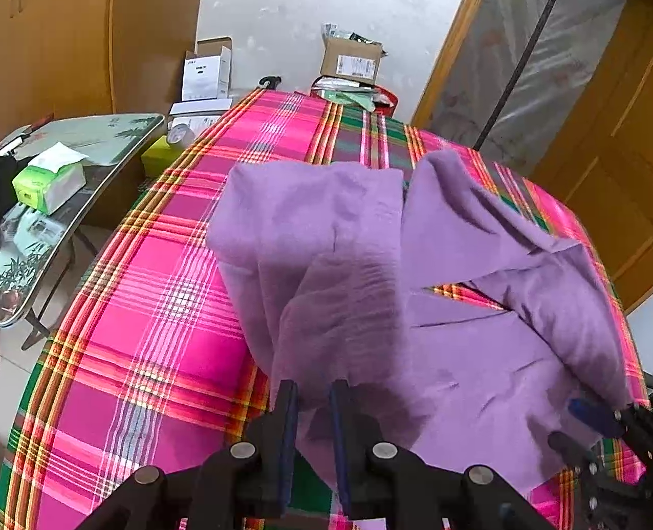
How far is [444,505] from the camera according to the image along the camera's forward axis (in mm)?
57

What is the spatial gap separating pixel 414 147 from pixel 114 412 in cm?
51.0

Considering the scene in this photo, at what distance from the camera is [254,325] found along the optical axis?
0.641ft

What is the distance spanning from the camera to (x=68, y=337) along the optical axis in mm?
162

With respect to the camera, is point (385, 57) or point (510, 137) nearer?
point (385, 57)

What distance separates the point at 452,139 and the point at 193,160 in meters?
1.537

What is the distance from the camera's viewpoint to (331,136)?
424 mm

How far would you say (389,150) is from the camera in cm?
43.8

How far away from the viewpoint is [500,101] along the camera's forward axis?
4.133 feet

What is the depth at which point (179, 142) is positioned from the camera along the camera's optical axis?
3.040 ft

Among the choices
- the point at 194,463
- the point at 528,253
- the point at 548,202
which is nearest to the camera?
the point at 194,463

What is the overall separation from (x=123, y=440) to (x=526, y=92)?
6.056ft

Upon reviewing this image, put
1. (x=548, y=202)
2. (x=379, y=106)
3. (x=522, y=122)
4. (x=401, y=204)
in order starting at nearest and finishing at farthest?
1. (x=401, y=204)
2. (x=548, y=202)
3. (x=379, y=106)
4. (x=522, y=122)

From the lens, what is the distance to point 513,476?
166 mm

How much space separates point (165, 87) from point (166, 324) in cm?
112.6

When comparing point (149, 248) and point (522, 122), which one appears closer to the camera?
point (149, 248)

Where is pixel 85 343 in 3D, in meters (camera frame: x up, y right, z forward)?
(-0.048, -0.166, 0.164)

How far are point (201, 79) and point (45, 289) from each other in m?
0.950

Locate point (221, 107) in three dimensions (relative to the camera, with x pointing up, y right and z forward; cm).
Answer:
(60.0, -37.7, 102.1)

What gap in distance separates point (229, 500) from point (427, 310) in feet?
0.734

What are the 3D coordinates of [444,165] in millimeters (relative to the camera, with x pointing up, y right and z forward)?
(73, 84, 208)

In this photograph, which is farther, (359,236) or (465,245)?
(465,245)

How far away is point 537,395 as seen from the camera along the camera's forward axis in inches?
8.61
